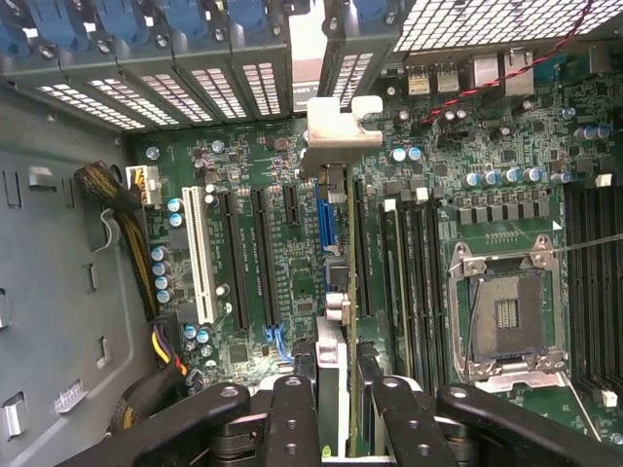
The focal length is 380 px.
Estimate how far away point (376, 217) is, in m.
0.250
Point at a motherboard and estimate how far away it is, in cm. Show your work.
Position in the image: (470, 206)
Edge pixels: (153, 259), (606, 259)
Size in the image = 606 - 153 = 453 px
Real size ≈ 29.8 cm
Depth = focal length · real size / size in the image = 380 · 29.8 / 453 = 25.0 cm
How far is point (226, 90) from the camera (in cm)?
17.8
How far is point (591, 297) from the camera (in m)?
0.256
